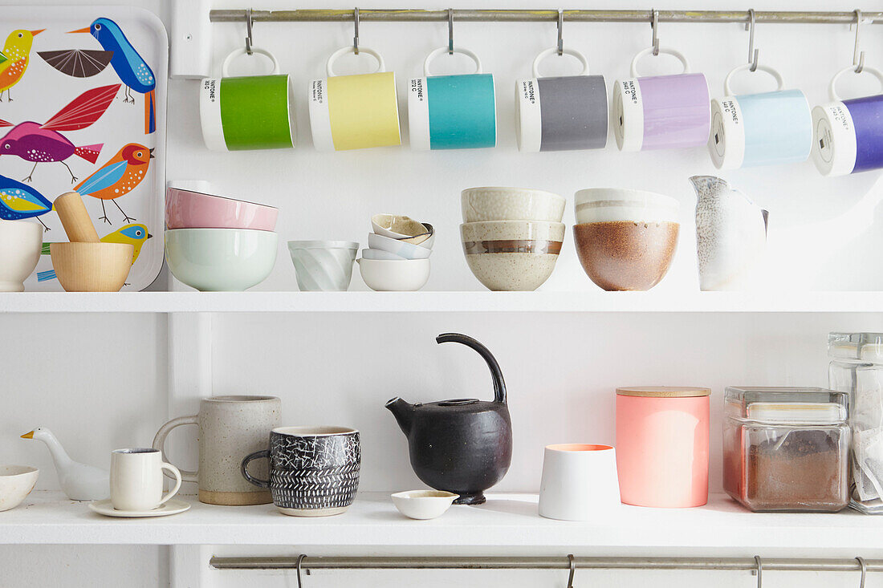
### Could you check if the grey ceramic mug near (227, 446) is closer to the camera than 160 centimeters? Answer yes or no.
Yes

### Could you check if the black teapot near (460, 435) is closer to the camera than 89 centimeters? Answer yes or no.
No

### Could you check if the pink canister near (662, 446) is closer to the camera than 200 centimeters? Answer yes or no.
Yes

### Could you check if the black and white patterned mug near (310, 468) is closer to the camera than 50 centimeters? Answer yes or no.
No

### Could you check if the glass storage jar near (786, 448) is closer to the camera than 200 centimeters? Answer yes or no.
Yes

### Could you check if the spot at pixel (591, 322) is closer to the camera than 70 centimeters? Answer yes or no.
No

